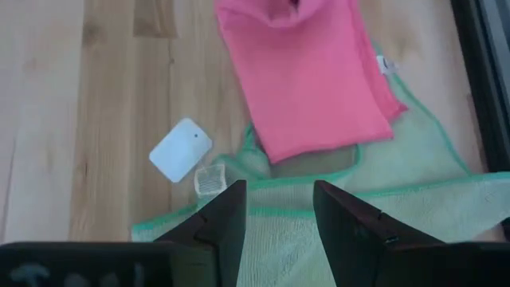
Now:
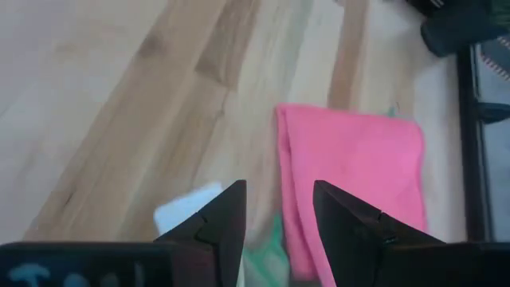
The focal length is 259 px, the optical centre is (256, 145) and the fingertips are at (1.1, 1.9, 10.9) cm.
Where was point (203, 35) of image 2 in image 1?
[128, 1]
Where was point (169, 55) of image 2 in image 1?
[108, 33]
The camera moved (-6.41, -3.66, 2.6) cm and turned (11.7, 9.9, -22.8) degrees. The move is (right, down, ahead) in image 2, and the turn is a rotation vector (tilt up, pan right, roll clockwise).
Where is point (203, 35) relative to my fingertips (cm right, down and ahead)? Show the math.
Same point in image 1: (128, 1)
Lens distortion: small
Corrected for the turn = (128, 1) rotated by (-11.7, -9.9, 22.8) degrees = (143, 10)
Disparity in x = 143 − 203 = -60 px
Pixels from centre = 143 − 256 = -113 px
Depth = (focal length × move right − pixels from centre × move ahead) / disparity = (259 × (-6.41) − (-113) × 2.6) / (-60) = (-1660.19 − (-293.8)) / (-60) = -1366.39 / (-60) = 22.8 cm
Right of the camera = (x − centre x) × depth / focal length = (203 − 256) × 22.8 / 259 = -4.7 cm
Down from the camera = (y − centre y) × depth / focal length = (35 − 145) × 22.8 / 259 = -9.7 cm
From the fingertips = (right, down, depth) − fingertips = (-4.7, -9.7, 22.8) − (1.1, 1.9, 10.9) = (-5.8, -11.6, 11.9) cm
Would the fingertips close on that exact spot? no
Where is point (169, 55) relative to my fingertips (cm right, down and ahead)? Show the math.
Same point in image 1: (108, 33)
Lens distortion: small
Corrected for the turn = (108, 33) rotated by (-11.7, -9.9, 22.8) degrees = (108, 26)
Disparity in x = 108 − 169 = -61 px
Pixels from centre = 108 − 256 = -148 px
Depth = (focal length × move right − pixels from centre × move ahead) / disparity = (259 × (-6.41) − (-148) × 2.6) / (-61) = (-1660.19 − (-384.8)) / (-61) = -1275.39 / (-61) = 20.9 cm
Right of the camera = (x − centre x) × depth / focal length = (169 − 256) × 20.9 / 259 = -7.0 cm
Down from the camera = (y − centre y) × depth / focal length = (55 − 145) × 20.9 / 259 = -7.3 cm
From the fingertips = (right, down, depth) − fingertips = (-7.0, -7.3, 20.9) − (1.1, 1.9, 10.9) = (-8.1, -9.2, 10.0) cm
Would the fingertips close on that exact spot? no
